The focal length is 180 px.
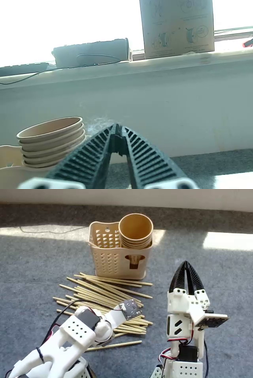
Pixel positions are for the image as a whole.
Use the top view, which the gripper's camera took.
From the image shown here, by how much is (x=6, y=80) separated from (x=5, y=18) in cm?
51.1

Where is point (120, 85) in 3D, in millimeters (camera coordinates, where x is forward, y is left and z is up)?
(470, 28, 25)

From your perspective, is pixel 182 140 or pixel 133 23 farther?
pixel 133 23

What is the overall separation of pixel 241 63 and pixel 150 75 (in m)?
0.231

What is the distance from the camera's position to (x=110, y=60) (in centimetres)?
44.7

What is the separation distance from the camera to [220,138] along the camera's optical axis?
48.0 cm

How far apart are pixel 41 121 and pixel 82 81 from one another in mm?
158

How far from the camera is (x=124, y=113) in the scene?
47.9 cm

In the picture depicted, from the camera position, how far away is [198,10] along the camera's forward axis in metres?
0.452

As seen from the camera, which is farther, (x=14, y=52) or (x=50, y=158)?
(x=14, y=52)

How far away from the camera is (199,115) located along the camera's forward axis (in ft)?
1.557

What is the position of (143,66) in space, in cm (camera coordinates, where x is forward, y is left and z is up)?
(44.3, -3.0, 7.1)

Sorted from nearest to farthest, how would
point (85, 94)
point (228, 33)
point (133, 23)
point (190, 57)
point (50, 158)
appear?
point (50, 158) < point (190, 57) < point (85, 94) < point (228, 33) < point (133, 23)

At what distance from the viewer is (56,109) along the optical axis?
48.2 centimetres

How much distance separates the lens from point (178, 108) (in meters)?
0.474

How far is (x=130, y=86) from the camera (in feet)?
1.543

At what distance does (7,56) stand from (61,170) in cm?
96.8
